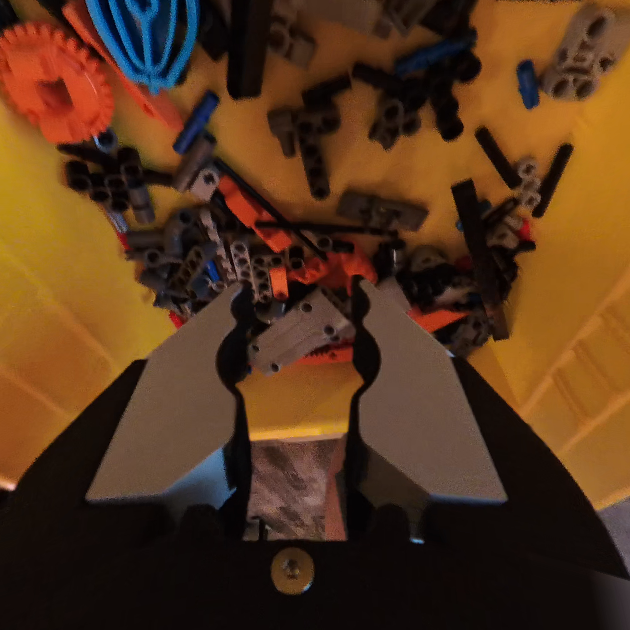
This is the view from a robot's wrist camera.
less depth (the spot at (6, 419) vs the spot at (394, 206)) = The spot at (6, 419)
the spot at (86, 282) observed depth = 13.6cm
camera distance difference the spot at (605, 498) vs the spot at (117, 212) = 2.2cm
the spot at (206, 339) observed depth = 9.9cm
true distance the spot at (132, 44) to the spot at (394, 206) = 10.2cm
